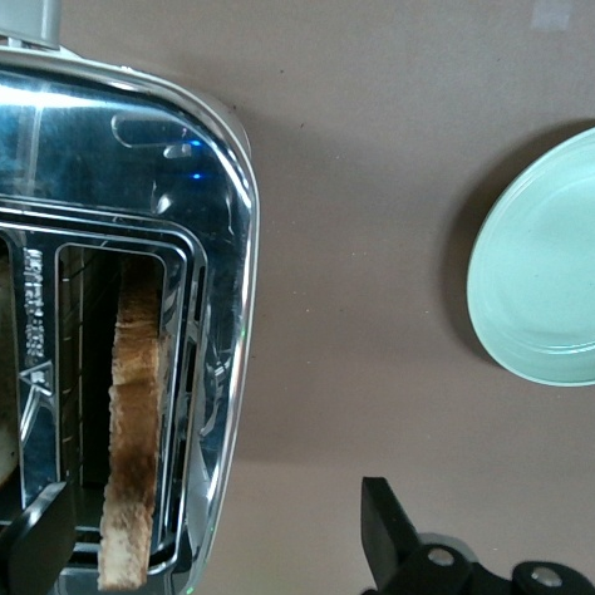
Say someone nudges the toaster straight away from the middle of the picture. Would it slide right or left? Left
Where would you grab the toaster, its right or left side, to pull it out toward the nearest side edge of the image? Left
